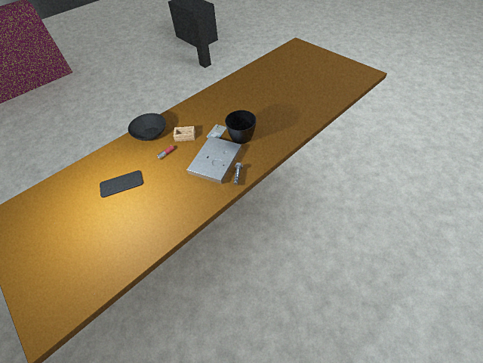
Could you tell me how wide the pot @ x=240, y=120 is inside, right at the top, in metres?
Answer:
0.12
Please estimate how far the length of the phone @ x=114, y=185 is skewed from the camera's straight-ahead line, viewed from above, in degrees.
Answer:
72
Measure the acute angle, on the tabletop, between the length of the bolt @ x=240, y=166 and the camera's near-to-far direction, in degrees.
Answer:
12
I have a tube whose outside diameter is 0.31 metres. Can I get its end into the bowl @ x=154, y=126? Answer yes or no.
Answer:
no
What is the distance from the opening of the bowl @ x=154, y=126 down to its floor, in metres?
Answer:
0.05
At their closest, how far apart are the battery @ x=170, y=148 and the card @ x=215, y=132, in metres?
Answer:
0.14
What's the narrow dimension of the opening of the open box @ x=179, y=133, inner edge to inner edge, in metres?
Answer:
0.03
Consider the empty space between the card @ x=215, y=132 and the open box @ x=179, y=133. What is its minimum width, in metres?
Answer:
0.05
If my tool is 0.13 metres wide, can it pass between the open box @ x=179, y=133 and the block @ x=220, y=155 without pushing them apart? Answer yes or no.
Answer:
no
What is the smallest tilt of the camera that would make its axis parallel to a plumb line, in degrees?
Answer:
37
